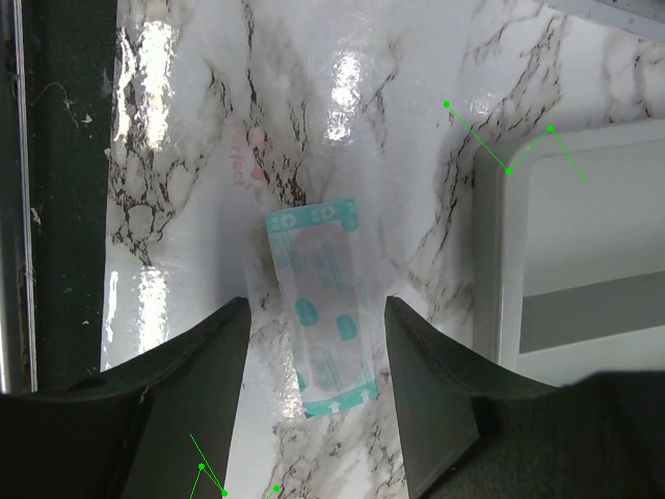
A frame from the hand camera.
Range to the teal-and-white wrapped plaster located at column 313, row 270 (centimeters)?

14.9 cm

